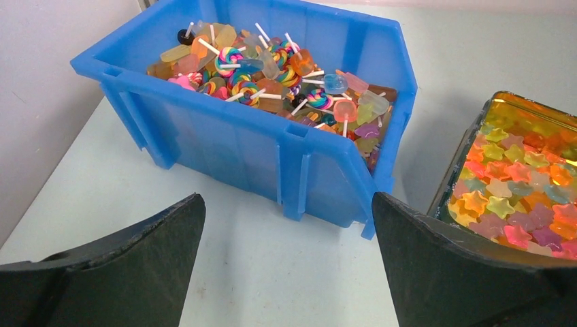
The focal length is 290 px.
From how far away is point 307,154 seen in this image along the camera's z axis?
6.64 inches

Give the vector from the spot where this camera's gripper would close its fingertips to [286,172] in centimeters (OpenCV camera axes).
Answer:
(0.0, -1.2, 4.5)

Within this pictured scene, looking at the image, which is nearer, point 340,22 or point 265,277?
point 265,277

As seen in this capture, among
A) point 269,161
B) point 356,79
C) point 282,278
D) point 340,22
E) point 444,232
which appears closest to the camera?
point 444,232

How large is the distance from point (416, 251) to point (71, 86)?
1.291 feet

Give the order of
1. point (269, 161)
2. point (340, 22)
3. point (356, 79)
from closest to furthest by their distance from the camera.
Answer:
point (269, 161) < point (340, 22) < point (356, 79)

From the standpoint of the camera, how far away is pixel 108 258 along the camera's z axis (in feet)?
0.235

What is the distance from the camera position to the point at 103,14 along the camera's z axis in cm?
37.7

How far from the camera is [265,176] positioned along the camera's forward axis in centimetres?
22.7

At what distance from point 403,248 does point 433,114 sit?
27.2 centimetres

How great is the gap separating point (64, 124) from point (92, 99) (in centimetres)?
5.2

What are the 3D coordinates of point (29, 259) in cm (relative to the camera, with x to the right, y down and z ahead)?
(-20.7, 7.5, 23.0)

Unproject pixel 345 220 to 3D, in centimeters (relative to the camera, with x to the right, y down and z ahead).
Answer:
(4.4, 4.5, 23.4)

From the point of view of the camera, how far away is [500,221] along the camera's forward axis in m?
0.245

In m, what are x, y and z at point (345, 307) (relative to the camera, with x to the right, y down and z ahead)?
(0.040, 0.105, 0.213)

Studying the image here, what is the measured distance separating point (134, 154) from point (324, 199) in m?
0.201

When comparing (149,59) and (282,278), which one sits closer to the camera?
(282,278)

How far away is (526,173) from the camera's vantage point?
0.891ft

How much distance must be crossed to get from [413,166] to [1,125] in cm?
38.5

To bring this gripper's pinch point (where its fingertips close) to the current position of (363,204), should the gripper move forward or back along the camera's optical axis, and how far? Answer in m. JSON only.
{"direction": "forward", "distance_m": 0.040}

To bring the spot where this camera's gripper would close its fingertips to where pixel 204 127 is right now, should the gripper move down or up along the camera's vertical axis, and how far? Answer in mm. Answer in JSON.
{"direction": "up", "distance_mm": 44}

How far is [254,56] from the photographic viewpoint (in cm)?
27.0

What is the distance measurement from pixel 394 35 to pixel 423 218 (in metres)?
0.190

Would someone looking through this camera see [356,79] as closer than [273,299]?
No

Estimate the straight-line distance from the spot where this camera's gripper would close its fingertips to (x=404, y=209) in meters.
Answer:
0.059

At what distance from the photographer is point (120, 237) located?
0.089 metres

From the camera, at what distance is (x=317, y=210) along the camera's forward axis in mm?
240
